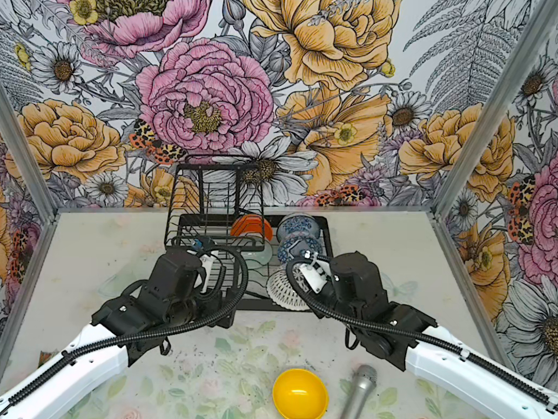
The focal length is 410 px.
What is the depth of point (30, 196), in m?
1.179
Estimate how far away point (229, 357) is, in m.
0.940
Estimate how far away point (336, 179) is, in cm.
120.4
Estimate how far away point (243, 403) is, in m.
0.875
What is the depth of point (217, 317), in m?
0.694
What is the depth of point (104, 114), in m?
1.039
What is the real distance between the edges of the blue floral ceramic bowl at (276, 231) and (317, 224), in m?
0.114
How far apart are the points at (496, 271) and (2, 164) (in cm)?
127.1
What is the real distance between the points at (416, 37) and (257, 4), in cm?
36.0
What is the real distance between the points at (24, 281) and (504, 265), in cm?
124.5
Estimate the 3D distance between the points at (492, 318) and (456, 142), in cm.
47.2
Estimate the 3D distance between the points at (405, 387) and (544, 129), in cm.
62.7
